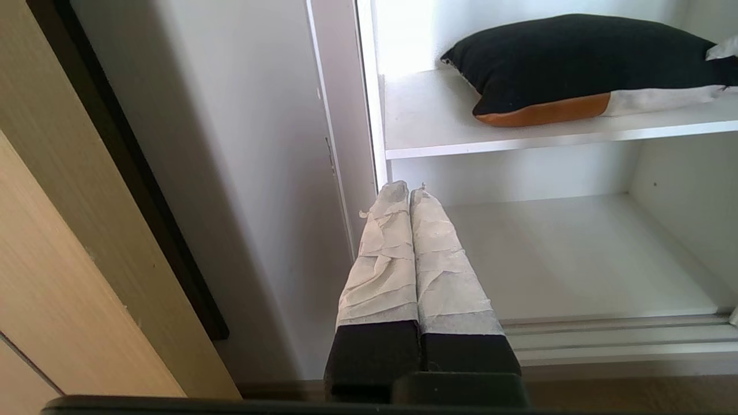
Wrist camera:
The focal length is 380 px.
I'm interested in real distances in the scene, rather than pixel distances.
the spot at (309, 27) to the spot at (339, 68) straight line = 45 mm.
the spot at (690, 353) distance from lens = 797 mm.
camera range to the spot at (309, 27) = 334 mm.
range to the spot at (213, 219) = 476 mm.
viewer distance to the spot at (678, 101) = 594 mm.
